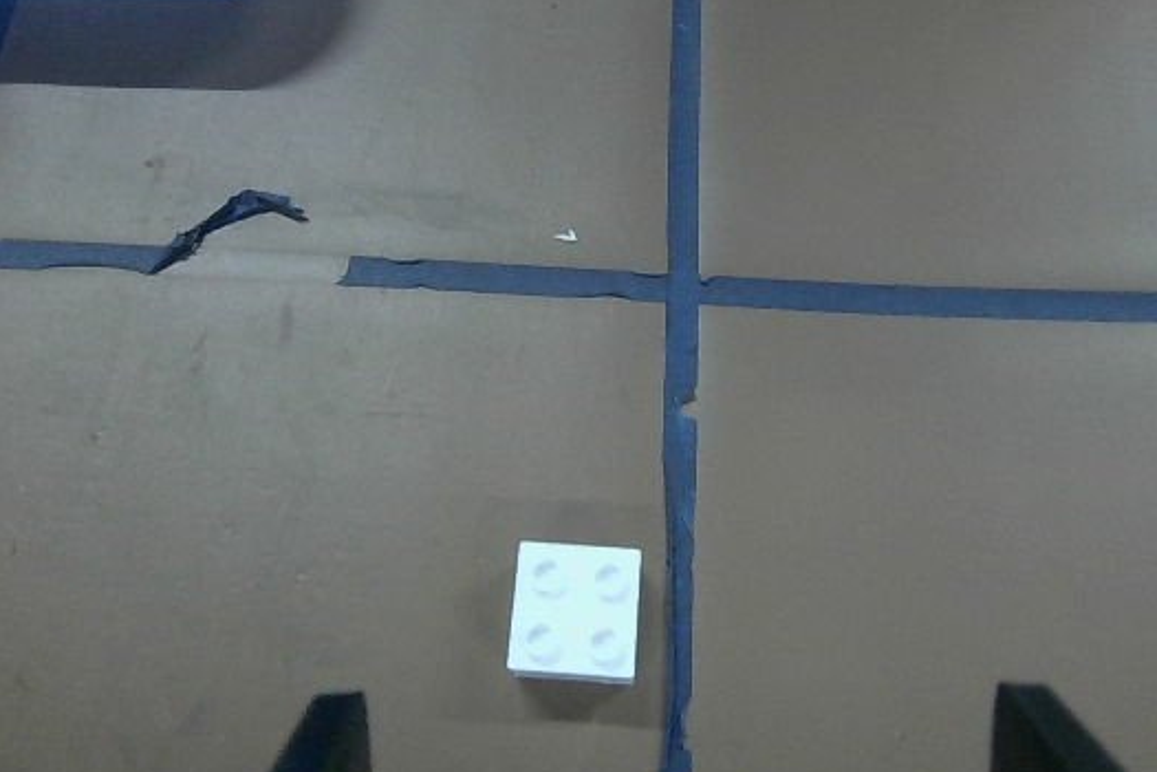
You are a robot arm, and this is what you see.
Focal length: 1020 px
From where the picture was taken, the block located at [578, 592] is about 0.26 meters away.
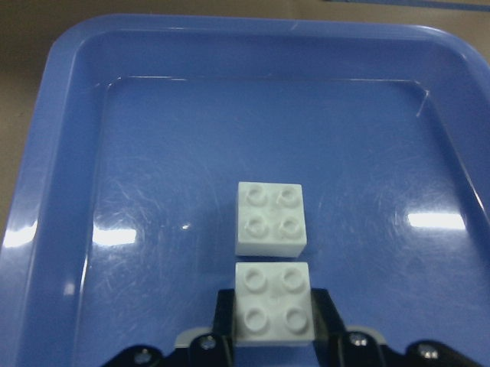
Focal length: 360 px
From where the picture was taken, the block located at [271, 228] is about 0.17 meters away.
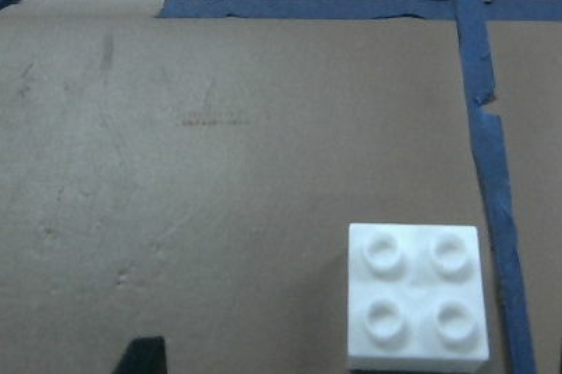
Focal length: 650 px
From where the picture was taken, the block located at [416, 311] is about 0.15 meters away.
